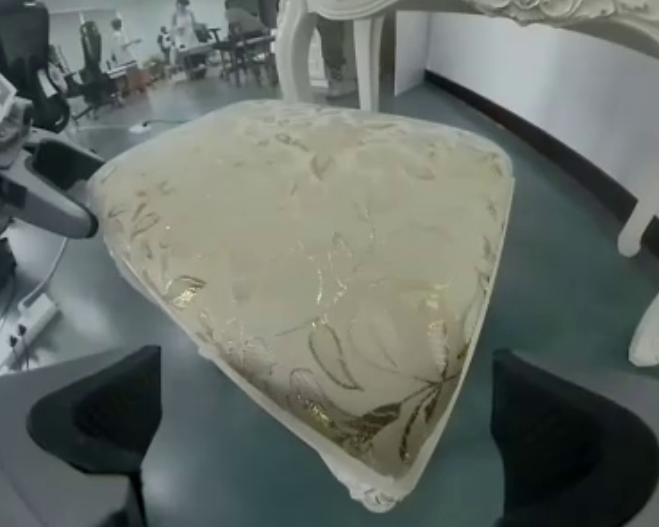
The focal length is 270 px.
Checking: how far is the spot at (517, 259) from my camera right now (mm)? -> Around 677 millimetres.
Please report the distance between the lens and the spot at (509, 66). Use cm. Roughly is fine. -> Around 101 centimetres.
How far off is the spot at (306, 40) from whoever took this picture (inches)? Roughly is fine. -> Around 18 inches.
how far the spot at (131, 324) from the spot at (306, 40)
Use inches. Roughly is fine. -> Around 31 inches.
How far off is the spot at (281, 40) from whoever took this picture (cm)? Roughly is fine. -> Around 46 centimetres.
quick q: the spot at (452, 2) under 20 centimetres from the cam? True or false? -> False.
